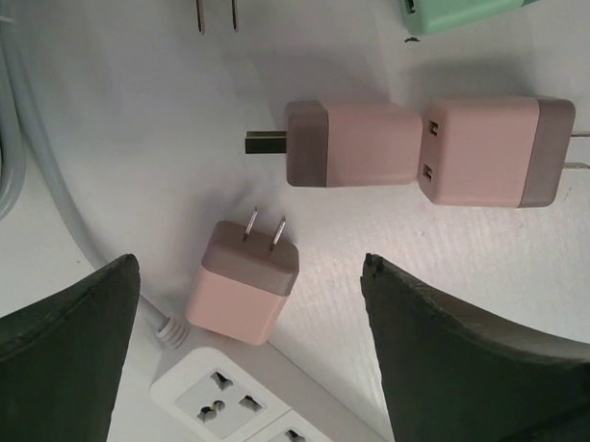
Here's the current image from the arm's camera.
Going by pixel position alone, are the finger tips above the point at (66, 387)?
Yes.
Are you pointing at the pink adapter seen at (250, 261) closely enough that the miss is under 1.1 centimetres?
No.
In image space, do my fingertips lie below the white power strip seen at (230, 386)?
No.
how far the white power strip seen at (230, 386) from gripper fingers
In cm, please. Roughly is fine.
8 centimetres.
